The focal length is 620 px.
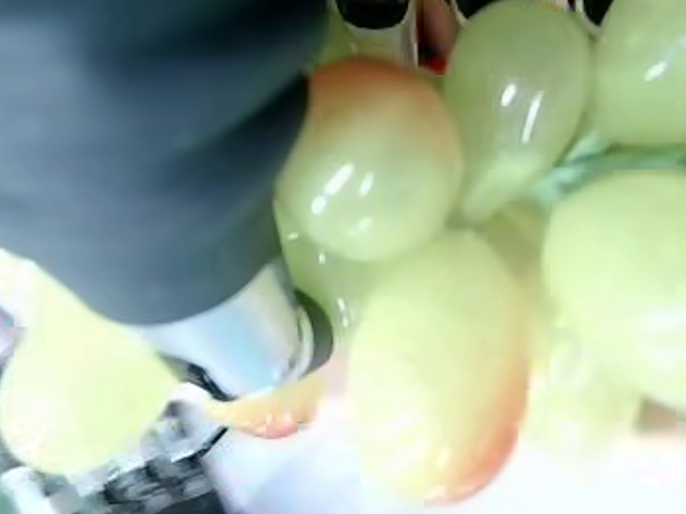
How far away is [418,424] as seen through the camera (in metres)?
0.081

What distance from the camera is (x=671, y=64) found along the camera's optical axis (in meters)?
0.069

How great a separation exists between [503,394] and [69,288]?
54 millimetres

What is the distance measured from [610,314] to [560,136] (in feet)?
0.079

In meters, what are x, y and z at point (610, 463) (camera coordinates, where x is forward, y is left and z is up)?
(0.082, -0.037, -0.029)

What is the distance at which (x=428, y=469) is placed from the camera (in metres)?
0.082

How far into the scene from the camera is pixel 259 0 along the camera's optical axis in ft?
0.161

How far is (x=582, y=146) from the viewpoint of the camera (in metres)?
0.082

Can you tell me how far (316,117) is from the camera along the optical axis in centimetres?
7.5

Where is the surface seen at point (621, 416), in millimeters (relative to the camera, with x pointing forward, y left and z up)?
(78, -37, -21)

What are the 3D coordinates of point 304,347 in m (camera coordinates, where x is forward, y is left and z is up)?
(0.090, 0.005, -0.013)

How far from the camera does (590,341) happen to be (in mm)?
74

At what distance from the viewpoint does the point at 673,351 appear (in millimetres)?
66

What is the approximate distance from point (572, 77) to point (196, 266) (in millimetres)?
51

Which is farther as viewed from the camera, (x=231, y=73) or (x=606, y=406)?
(x=606, y=406)

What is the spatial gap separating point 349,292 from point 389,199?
0.073ft

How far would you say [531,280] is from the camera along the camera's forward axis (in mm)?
84

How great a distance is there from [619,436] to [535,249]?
2.8 centimetres

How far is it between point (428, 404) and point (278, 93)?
4.5 centimetres

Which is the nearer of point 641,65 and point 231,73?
point 231,73
